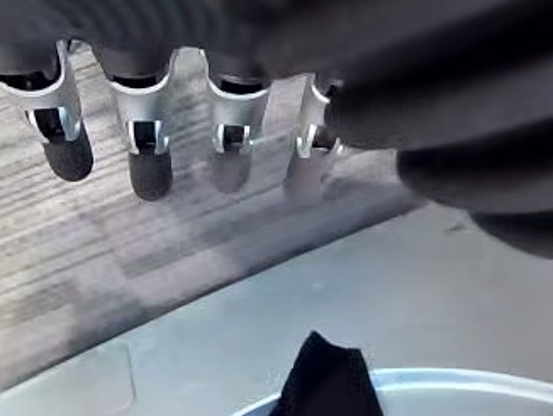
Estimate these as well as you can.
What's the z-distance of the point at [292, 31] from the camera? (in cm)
Around 6.8 cm.
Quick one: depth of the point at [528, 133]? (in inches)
2.3 in.
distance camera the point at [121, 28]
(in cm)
About 8.2 cm from the camera.
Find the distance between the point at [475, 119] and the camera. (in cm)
It's roughly 5.9 cm from the lens.
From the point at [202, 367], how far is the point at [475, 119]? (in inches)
Estimated: 15.4 in.
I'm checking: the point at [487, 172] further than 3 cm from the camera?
yep
